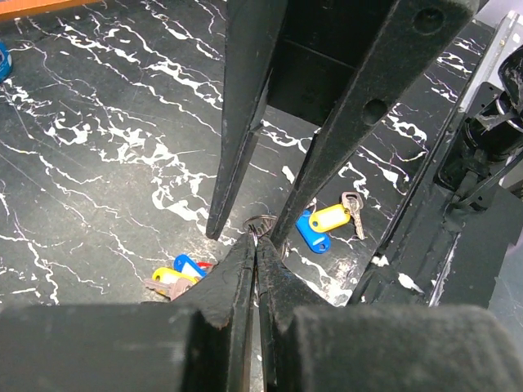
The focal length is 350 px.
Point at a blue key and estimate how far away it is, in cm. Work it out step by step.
Position in the image: (186, 267)
Edge pixels: (174, 260), (203, 270)
Apparent span = sqrt((203 - 174)^2 + (270 - 260)^2) = 31 px
True span: about 2.8 cm
Distance = focal length * true span / apparent span = 350 * 2.8 / 31 = 31.6 cm
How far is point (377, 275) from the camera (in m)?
0.358
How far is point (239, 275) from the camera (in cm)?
9.6
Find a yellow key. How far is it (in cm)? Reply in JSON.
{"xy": [333, 216], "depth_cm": 36.8}
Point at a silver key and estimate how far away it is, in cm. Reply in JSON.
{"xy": [352, 202], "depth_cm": 38.1}
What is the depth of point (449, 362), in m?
0.030
